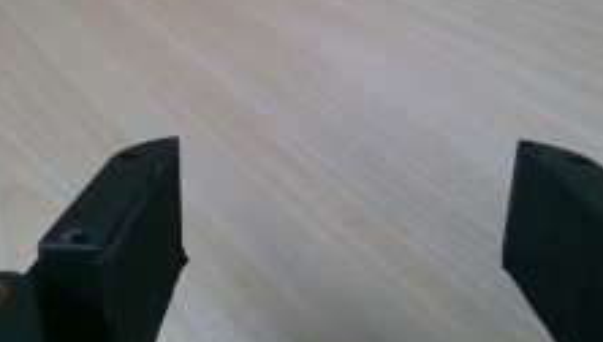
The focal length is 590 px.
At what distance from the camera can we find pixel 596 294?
0.076 metres

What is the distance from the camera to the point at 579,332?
0.080 metres

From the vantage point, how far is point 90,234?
7.0cm

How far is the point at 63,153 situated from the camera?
0.586ft

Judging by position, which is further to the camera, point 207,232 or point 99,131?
point 99,131

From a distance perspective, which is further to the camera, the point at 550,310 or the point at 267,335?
the point at 267,335

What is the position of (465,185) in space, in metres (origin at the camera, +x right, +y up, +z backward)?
(0.041, -0.004, -0.149)

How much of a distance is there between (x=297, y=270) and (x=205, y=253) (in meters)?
0.025

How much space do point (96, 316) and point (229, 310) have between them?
7.7 centimetres

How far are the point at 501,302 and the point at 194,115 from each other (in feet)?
0.325

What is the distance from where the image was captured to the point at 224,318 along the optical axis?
143mm

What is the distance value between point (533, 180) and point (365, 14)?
0.354 feet

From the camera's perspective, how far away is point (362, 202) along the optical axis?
0.152m

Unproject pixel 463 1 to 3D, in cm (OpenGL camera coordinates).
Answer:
(5.0, 5.3, -18.1)

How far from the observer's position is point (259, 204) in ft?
0.515

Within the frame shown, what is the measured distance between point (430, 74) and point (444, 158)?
29mm

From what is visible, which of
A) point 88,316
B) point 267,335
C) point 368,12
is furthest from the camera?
point 368,12

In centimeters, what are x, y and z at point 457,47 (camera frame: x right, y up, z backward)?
(4.6, 3.6, -17.2)

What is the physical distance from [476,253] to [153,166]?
0.272 feet

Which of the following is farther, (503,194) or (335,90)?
(335,90)

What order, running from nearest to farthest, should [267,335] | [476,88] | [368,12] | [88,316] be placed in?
[88,316], [267,335], [476,88], [368,12]

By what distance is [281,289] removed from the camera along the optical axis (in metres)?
0.144

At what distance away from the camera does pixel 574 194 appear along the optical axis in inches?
3.18
